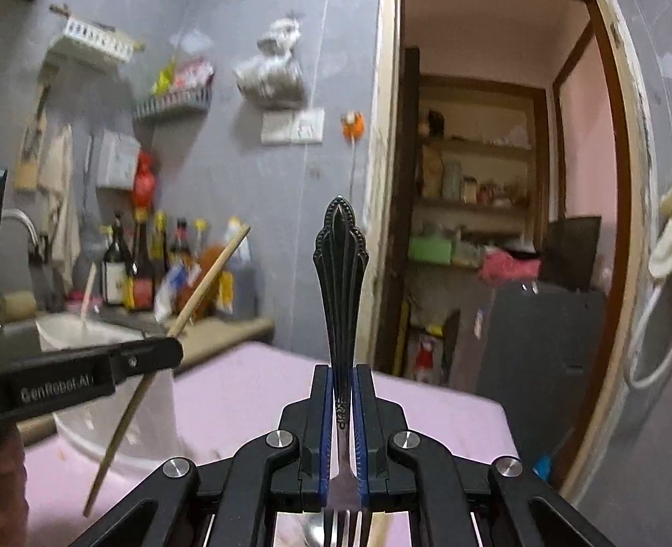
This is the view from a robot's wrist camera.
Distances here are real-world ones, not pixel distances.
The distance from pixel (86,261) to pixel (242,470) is 0.987 meters.
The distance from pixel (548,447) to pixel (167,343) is 1.390 meters.
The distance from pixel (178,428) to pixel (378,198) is 0.638 meters.
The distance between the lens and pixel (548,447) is 0.979 meters.
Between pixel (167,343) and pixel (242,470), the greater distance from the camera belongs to pixel (167,343).
